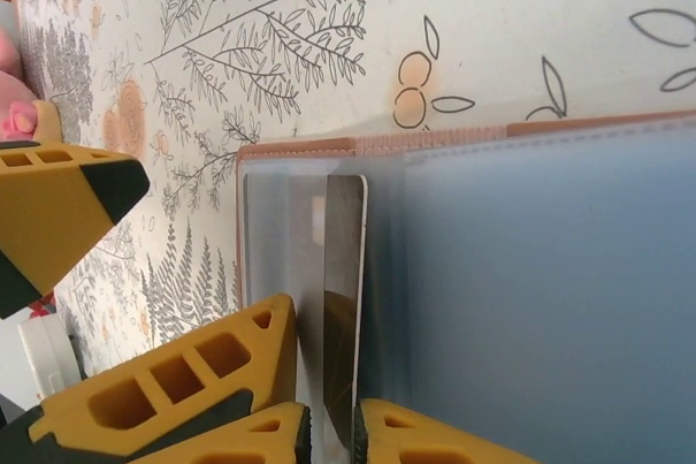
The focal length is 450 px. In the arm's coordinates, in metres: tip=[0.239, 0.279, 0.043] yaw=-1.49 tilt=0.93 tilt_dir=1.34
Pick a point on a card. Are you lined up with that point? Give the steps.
Card: pixel (345, 272)
Where the gripper would land if it went straight down: (411, 388)
Error right in the image ~ -0.011 m
Error up in the image ~ 0.028 m
Image right, in the arm's axes = (cos(yaw), sin(yaw)) = (cos(-1.49), sin(-1.49)) = (0.081, -0.997)
Image up, in the arm's axes = (-sin(yaw), cos(yaw)) = (0.997, 0.081)
Move = error right * image right + error up * image up = -0.011 * (0.081, -0.997) + 0.028 * (0.997, 0.081) = (0.027, 0.013) m
Goal = tip + move = (0.239, 0.279) + (0.027, 0.013) = (0.266, 0.292) m
Distance to move = sqrt(0.027**2 + 0.013**2) = 0.030 m
Lined up (within 0.02 m)? 0.030 >= 0.02, so no
